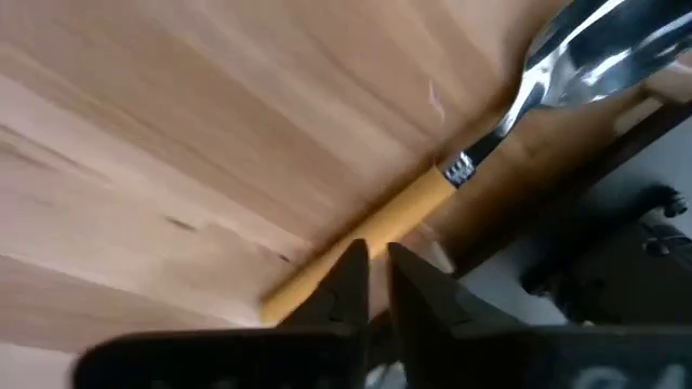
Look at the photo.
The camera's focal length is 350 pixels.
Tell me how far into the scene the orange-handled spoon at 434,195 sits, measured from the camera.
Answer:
12 centimetres.
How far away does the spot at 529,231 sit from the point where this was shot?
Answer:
13 centimetres.
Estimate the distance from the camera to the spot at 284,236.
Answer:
12 centimetres.
